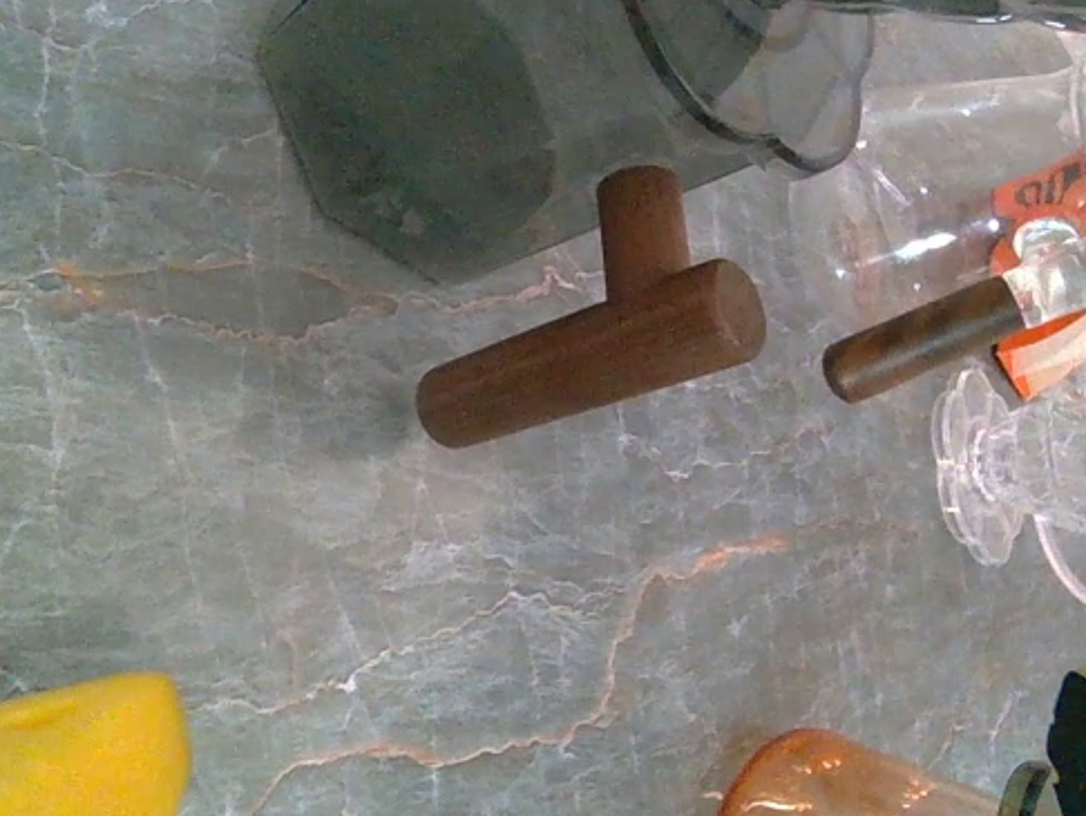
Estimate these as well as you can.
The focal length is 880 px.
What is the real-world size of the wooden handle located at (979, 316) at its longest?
6.4 centimeters

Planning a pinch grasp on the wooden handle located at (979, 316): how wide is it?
2.0 centimeters

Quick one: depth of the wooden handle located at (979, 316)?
28.2 centimeters

